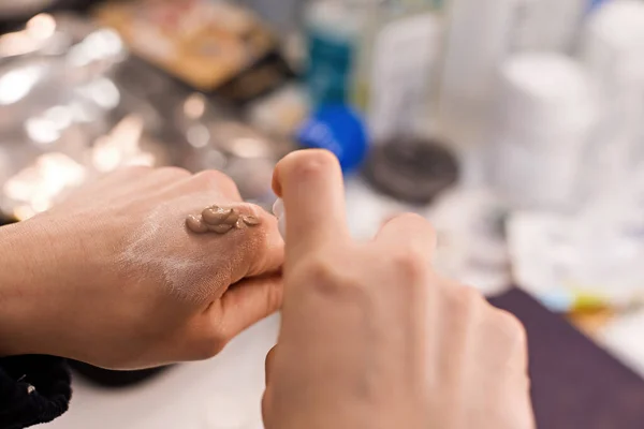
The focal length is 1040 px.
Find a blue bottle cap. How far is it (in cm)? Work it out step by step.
Location: (337, 135)
Endpoints: (308, 119), (366, 152)
Apparent span = sqrt((366 - 308)^2 + (152 - 119)^2) = 67 px
Actual span: about 4.4 cm
Distance from the camera = focal length * actual span / apparent span = 1040 * 4.4 / 67 = 68.3 cm
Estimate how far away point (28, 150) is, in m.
0.605
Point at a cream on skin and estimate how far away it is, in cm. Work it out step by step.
Location: (219, 220)
Endpoints: (186, 222), (259, 219)
Apparent span = sqrt((259 - 186)^2 + (222 - 219)^2) = 73 px
Actual span: about 3.0 cm
Distance from the camera = focal length * actual span / apparent span = 1040 * 3.0 / 73 = 42.7 cm
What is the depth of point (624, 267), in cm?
65.6
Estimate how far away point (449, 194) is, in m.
0.712
